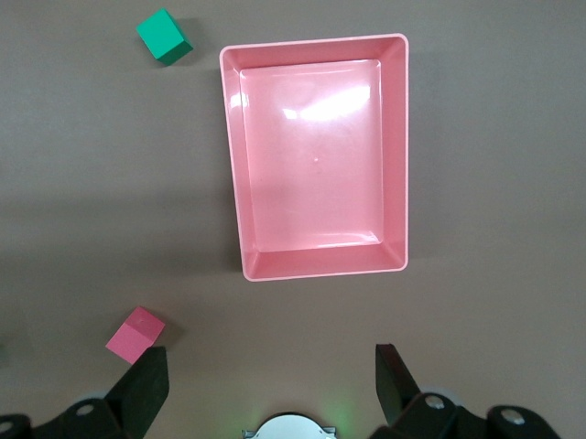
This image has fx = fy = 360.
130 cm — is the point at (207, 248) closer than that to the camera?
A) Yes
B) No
A) Yes

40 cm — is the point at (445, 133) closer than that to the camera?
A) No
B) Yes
A) No

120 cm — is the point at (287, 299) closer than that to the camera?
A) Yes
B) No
A) Yes

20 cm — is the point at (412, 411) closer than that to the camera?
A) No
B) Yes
B) Yes

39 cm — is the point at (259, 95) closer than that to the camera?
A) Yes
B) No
B) No

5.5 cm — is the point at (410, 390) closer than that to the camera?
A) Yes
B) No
B) No

